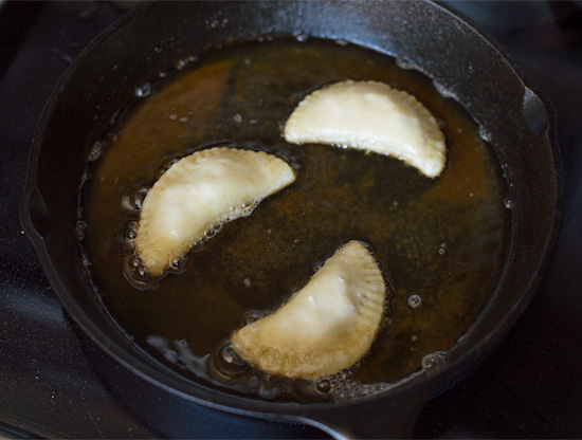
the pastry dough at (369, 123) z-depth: 50.2 cm
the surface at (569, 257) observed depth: 47.3 cm
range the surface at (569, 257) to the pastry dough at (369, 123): 12.5 cm
